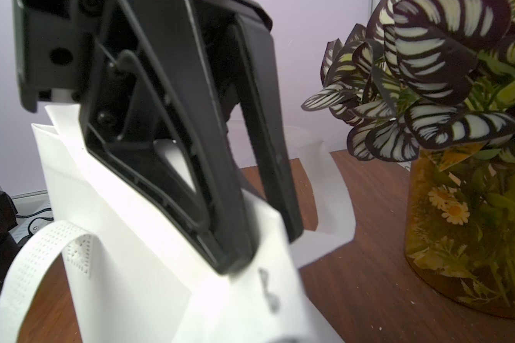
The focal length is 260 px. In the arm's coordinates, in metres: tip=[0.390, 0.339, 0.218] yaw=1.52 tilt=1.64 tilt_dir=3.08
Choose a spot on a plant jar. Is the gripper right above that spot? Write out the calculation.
Plant jar: at (495, 216)
Going straight down, the gripper lands at: (227, 317)
Gap right in the image ≈ 0.232 m
Gap up in the image ≈ 0.133 m
Image right, in the arm's axes = (cos(yaw), sin(yaw)) = (cos(1.52), sin(1.52)) = (0.051, 0.999)
Image up, in the arm's axes = (-sin(yaw), cos(yaw)) = (-0.999, 0.051)
Move = gap right * image right + gap up * image up = 0.232 * (0.051, 0.999) + 0.133 * (-0.999, 0.051) = (-0.121, 0.239) m
Target = tip + move = (0.390, 0.339) + (-0.121, 0.239) = (0.269, 0.578) m
Distance to move = sqrt((-0.121)^2 + 0.239^2) = 0.268 m
Lined up (within 0.02 m)? 0.268 >= 0.02, so no
